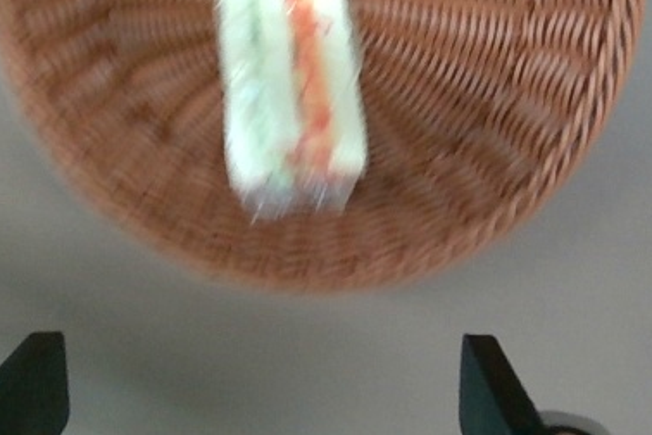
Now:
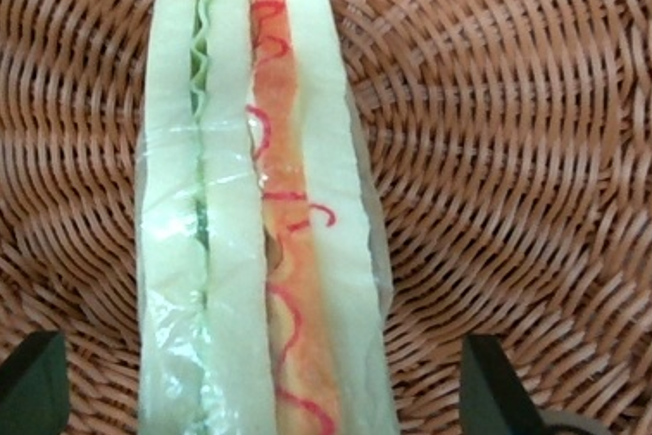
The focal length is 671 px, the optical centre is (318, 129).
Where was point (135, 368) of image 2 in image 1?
[207, 174]
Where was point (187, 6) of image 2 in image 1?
out of view
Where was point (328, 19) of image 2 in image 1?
out of view
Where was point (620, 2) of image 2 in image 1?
out of view
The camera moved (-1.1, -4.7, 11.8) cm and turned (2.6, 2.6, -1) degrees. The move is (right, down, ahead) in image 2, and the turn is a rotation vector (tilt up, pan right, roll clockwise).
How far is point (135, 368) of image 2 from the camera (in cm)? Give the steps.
In image 1: (207, 174)
Lens distortion: small
Without the rotation = (207, 174) rotated by (-2.6, -2.6, 1) degrees = (174, 203)
Disparity in y = 203 - 368 = -165 px
Pixels from centre = 203 - 129 = 74 px
Depth = (focal length · move down - pixels from centre · move ahead) / disparity = (671 · (-4.7) - 74 · 11.8) / (-165) = (-3153.7 - 873.2) / (-165) = -4026.9 / (-165) = 24.4 cm
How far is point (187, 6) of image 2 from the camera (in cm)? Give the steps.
In image 1: out of view, so can't triangulate
Depth ≈ 17.5 cm
